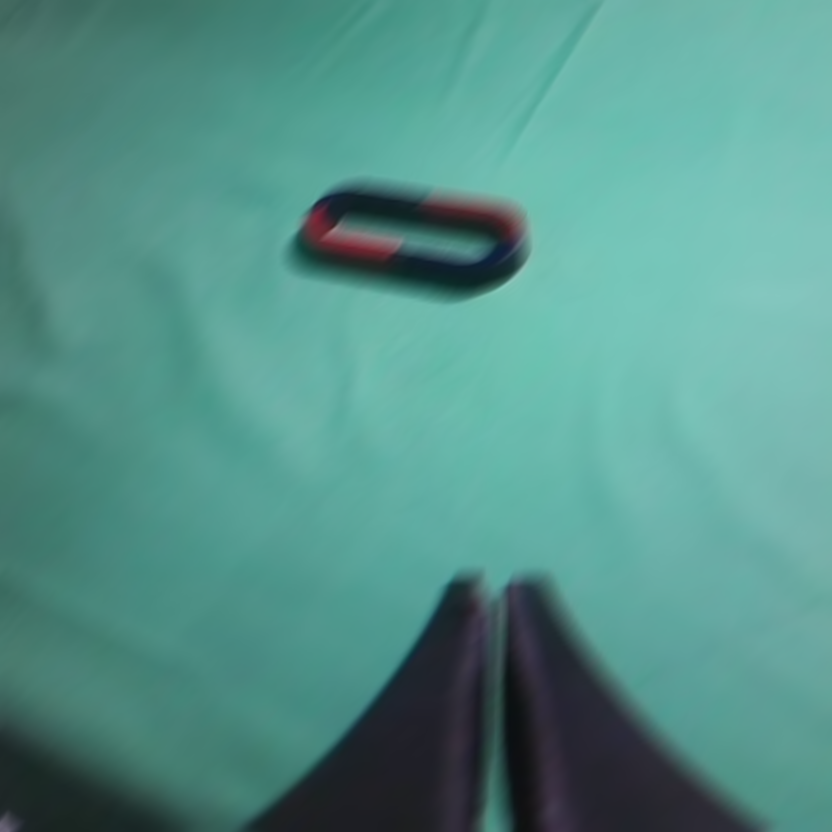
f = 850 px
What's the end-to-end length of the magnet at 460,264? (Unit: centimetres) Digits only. 14.9
